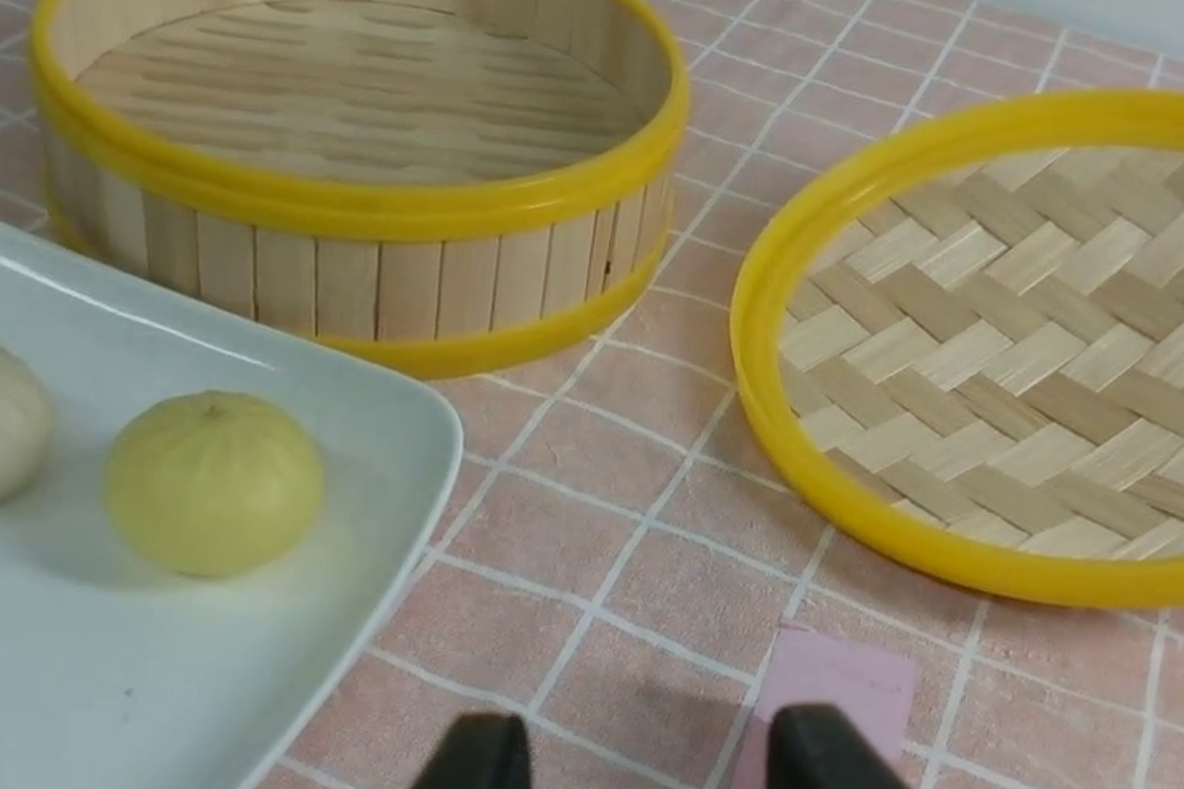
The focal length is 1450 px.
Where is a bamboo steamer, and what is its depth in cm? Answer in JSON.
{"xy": [367, 98], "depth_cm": 55.0}
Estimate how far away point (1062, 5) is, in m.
0.752
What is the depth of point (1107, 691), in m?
0.397
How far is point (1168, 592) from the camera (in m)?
0.390
